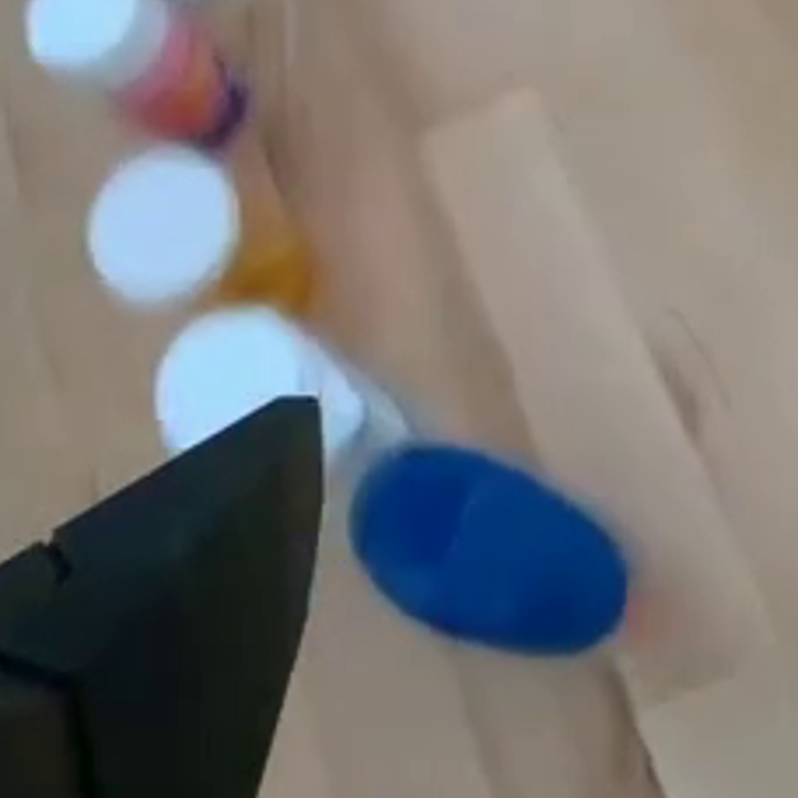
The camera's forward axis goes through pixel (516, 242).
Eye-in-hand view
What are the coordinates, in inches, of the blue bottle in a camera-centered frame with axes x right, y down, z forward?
-0.2, 2.7, 9.8
